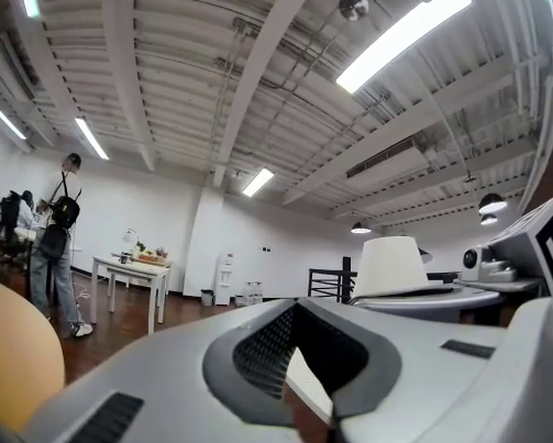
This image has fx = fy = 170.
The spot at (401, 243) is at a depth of 32 centimetres.
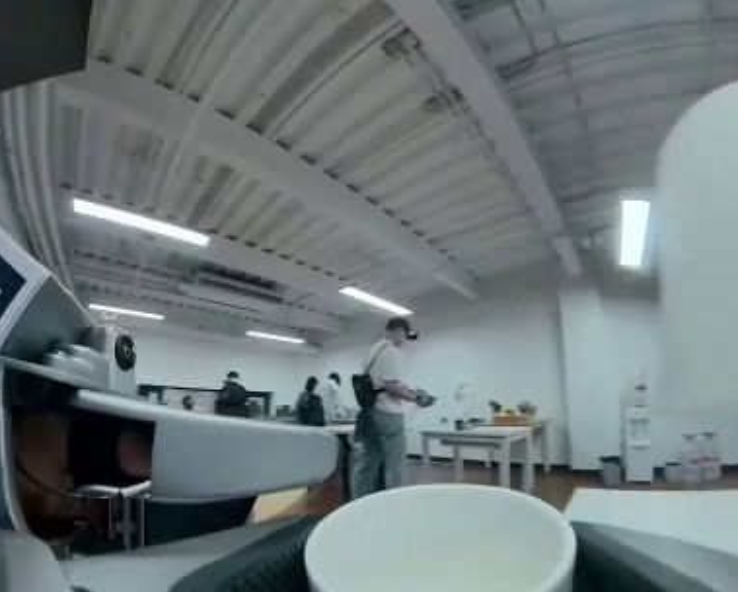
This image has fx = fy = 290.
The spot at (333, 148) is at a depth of 230 centimetres.
